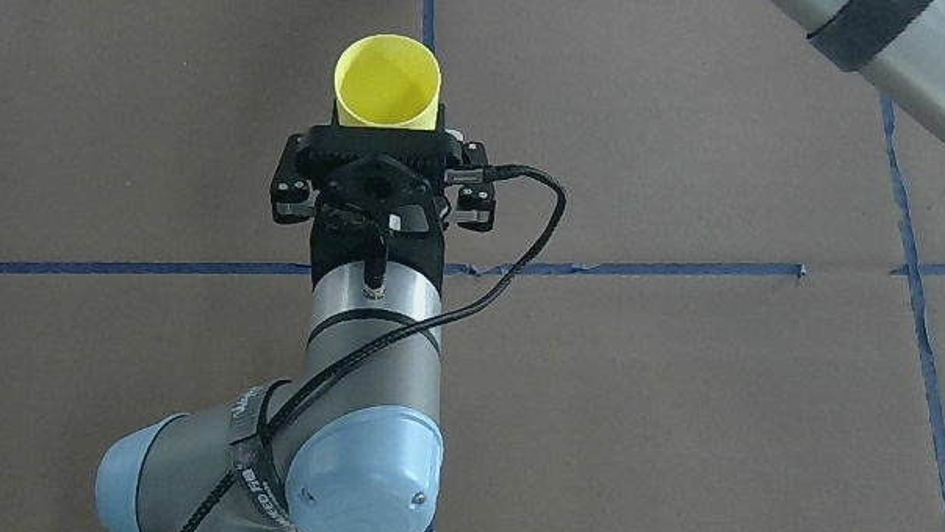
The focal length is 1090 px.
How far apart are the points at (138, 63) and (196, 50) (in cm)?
5.2
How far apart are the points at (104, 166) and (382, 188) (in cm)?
44.1
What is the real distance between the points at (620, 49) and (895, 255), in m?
0.300
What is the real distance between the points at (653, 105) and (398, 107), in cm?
34.6
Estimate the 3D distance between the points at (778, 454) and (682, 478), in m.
0.079
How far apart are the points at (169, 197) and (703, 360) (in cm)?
46.1
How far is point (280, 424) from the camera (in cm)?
55.7
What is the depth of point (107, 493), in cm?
59.7
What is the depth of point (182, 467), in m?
0.578
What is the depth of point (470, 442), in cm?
84.7
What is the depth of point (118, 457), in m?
0.602
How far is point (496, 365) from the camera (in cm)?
86.6
